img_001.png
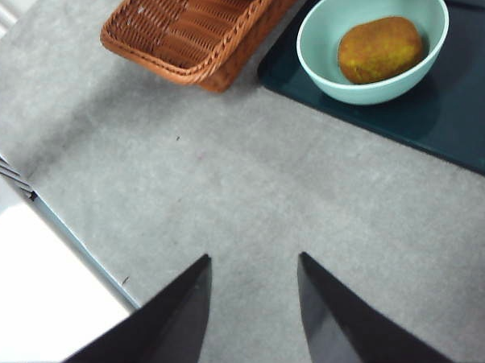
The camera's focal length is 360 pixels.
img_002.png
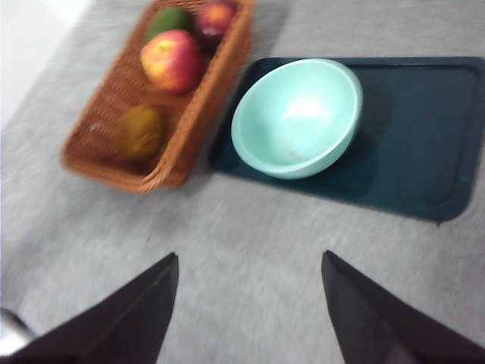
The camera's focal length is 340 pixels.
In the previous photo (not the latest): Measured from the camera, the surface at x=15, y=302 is 394 millimeters away.
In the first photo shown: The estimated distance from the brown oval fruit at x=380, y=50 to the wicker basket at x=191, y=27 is 257 millimeters.
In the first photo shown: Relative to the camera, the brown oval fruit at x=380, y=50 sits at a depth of 298 millimeters.
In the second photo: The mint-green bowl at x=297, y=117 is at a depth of 375 millimeters.
